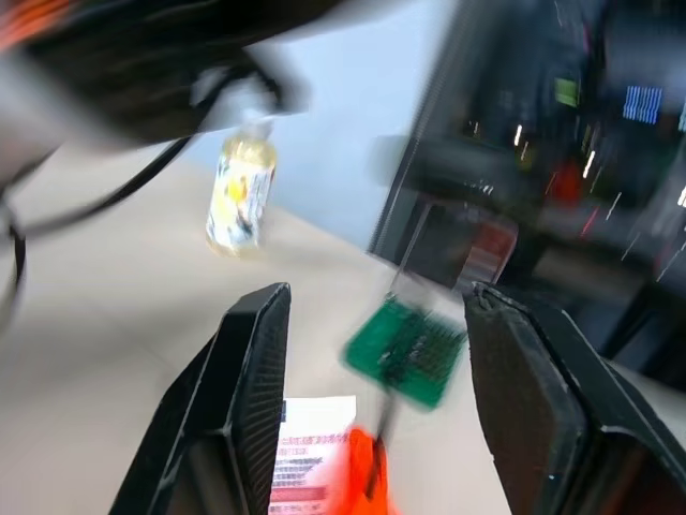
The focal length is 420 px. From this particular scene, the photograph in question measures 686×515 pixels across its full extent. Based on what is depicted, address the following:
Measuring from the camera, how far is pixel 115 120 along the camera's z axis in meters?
0.100

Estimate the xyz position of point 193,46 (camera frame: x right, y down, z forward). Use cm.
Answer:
(-3.4, -4.9, 9.8)

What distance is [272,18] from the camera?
0.314 feet

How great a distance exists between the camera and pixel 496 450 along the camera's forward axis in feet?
0.253

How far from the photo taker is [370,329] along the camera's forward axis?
435 mm

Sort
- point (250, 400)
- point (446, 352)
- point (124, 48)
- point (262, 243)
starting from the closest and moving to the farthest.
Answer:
point (250, 400) < point (124, 48) < point (446, 352) < point (262, 243)

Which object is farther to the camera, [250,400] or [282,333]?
[282,333]

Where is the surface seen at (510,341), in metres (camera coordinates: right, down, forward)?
(0.030, 0.015, 0.073)

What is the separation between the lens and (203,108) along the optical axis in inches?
4.33

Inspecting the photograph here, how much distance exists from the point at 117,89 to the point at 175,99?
0.013 m

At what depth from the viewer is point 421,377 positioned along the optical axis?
38.8 cm

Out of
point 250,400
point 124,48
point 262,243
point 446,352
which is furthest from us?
point 262,243

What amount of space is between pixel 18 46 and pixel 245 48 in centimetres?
4.7

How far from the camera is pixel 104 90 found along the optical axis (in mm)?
94

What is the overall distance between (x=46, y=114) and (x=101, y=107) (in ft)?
0.048

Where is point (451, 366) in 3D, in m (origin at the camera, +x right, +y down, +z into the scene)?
(0.110, 0.106, 0.409)

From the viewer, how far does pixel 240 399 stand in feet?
0.206

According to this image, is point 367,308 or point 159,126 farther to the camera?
point 367,308

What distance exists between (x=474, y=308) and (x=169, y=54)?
0.090 meters

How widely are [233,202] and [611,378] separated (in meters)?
0.457

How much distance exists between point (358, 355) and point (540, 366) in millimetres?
342

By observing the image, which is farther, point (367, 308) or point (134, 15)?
point (367, 308)

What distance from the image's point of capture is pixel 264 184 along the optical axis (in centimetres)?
49.0
